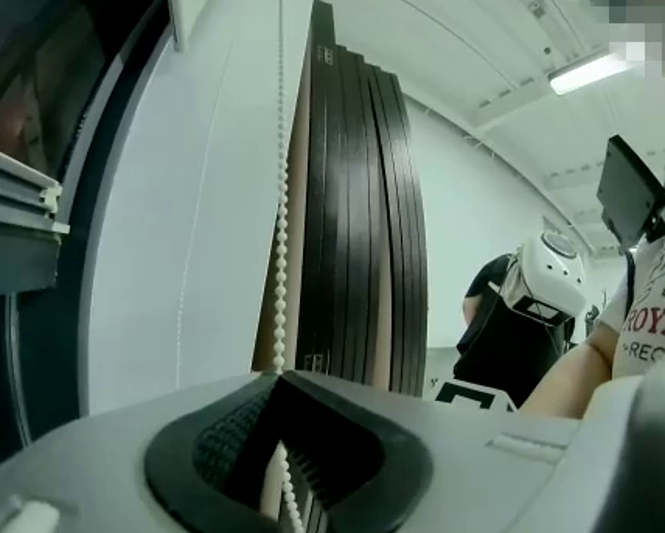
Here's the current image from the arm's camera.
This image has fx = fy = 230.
which is deeper the surface at x=109, y=202 or the surface at x=221, y=72
Answer in JSON. Answer: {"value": "surface at x=221, y=72"}
I'd like the distance from the camera to the surface at x=480, y=257. Answer in cm. Answer in JSON. Answer: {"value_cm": 215.0}
Out of the surface at x=156, y=407 and the surface at x=156, y=303, which one is the farther away? Answer in JSON. Answer: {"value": "surface at x=156, y=303"}
What's the distance from my viewpoint to the surface at x=106, y=331? Answer in cm. Answer in JSON. Answer: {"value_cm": 21.9}
